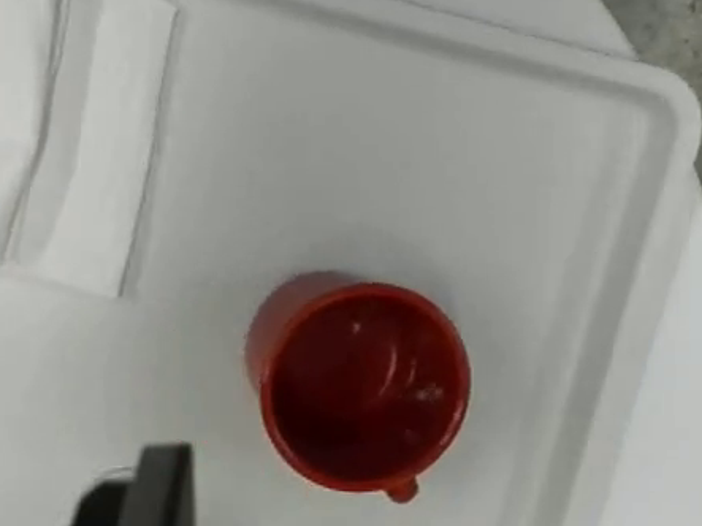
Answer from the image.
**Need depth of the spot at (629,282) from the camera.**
Approximately 58.1 centimeters.

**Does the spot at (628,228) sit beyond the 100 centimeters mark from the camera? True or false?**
False.

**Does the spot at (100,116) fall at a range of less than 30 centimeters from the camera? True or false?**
False.

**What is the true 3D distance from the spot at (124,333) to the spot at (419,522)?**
Approximately 17.9 centimeters.

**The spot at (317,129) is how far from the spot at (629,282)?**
Approximately 17.2 centimeters.

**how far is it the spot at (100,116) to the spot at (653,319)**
Approximately 28.6 centimeters.

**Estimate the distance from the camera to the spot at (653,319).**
Approximately 58.8 centimeters.

